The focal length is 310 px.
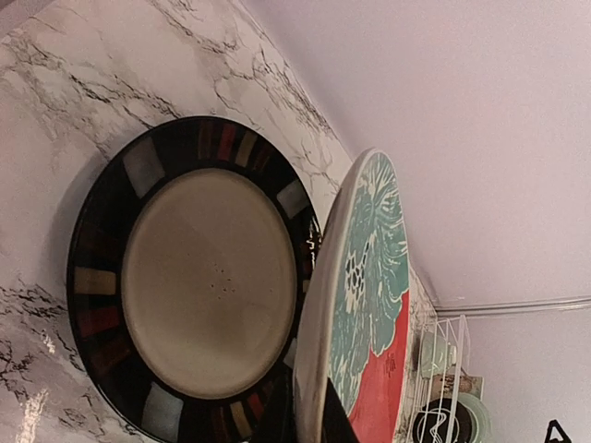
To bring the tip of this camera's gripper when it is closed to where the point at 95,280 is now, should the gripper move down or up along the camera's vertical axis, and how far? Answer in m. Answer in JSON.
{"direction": "up", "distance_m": 0.029}

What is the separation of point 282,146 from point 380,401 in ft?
0.803

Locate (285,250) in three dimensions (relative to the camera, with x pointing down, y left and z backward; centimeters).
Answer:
(2.0, 1.3, -26.6)

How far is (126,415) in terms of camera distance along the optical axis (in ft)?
0.382

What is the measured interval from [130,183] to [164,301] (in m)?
0.070

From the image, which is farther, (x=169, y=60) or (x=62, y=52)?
(x=169, y=60)

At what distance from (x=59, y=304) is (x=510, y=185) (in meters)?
0.575

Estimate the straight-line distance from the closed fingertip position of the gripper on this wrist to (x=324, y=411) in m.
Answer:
0.024

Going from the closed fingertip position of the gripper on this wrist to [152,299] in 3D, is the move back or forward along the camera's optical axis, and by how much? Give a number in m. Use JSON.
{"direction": "forward", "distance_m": 0.067}

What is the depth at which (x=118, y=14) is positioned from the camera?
15.4 centimetres

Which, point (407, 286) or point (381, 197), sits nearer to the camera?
point (381, 197)

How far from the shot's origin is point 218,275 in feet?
0.672

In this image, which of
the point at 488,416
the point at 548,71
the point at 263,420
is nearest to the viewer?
the point at 263,420

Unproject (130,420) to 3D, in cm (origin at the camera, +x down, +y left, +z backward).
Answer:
(9.5, 8.4, -11.8)

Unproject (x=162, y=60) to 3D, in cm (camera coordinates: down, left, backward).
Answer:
(-12.1, 10.0, -18.8)

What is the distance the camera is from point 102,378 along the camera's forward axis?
0.370 feet

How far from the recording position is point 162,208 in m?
0.171

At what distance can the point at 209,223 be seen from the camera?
0.202 m

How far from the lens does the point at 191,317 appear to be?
0.182 metres

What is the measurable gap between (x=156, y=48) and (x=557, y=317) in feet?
3.793

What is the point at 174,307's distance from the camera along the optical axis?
0.172 metres

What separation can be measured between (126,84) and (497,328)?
43.37 inches

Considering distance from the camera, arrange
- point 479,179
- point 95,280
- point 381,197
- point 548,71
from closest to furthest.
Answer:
point 95,280
point 381,197
point 548,71
point 479,179

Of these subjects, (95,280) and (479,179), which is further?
(479,179)

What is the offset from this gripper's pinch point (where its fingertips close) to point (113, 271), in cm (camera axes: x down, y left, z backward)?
(-3.1, 9.6, -4.4)

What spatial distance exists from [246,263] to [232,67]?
0.563 feet

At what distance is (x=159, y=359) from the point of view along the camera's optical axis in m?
0.155
